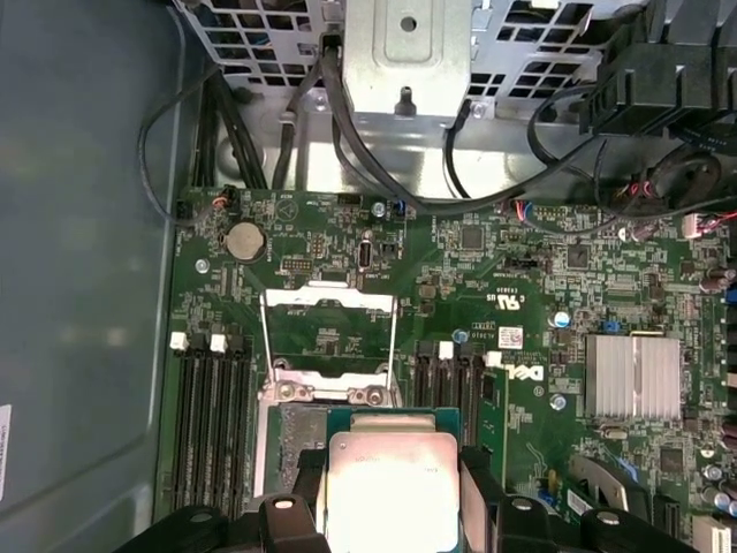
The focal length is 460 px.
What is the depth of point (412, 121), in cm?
17.7
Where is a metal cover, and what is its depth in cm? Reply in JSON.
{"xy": [633, 371], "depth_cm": 23.1}
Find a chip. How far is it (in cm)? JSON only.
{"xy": [472, 235], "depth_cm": 25.0}
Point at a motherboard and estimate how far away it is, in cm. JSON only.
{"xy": [574, 348], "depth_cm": 24.3}
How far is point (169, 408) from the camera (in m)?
0.24
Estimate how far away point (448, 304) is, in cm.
24.7
